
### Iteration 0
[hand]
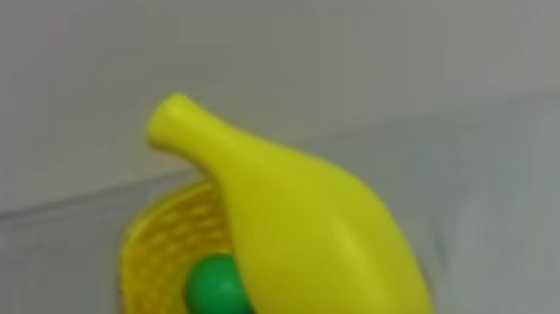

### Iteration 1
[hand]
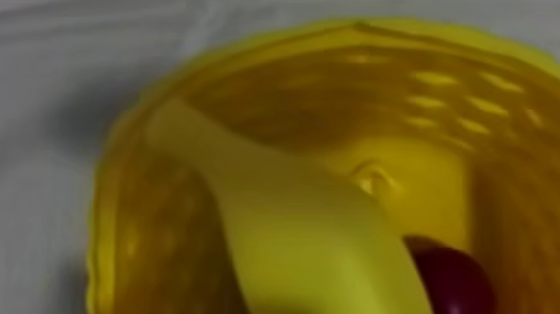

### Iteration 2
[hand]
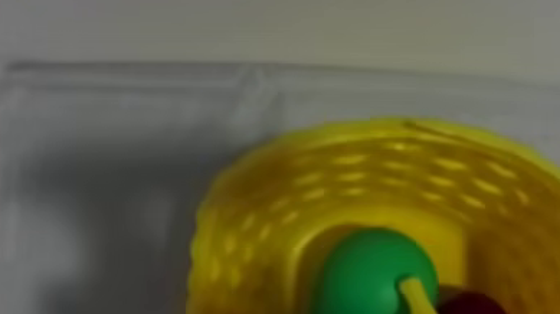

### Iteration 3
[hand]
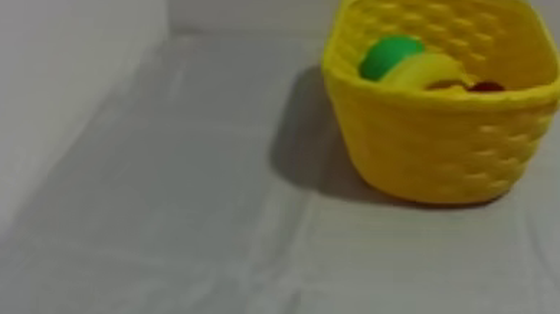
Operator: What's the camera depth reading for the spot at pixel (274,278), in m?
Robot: Approximately 0.386 m
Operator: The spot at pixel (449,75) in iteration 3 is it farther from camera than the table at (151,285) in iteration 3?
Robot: Yes
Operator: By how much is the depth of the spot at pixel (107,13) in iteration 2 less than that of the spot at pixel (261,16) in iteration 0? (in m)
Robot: 0.100 m
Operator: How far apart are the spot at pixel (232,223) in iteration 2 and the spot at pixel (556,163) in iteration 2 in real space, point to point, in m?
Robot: Approximately 0.245 m
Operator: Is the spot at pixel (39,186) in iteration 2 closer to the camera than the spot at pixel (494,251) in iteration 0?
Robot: Yes
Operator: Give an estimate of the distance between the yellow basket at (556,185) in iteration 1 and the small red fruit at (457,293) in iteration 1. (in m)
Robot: Approximately 0.068 m
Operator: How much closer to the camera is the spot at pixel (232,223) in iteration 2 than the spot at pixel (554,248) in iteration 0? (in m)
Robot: 0.221 m
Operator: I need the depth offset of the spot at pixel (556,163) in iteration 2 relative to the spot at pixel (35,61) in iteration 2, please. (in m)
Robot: Approximately -0.086 m
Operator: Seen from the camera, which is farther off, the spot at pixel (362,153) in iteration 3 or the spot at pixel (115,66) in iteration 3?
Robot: The spot at pixel (115,66) in iteration 3
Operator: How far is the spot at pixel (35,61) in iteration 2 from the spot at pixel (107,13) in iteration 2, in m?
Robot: Approximately 0.118 m
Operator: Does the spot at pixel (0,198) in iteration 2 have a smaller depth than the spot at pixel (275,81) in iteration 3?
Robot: Yes
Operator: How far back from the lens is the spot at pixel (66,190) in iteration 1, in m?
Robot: Approximately 0.346 m
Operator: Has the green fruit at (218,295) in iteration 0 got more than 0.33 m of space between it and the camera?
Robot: Yes
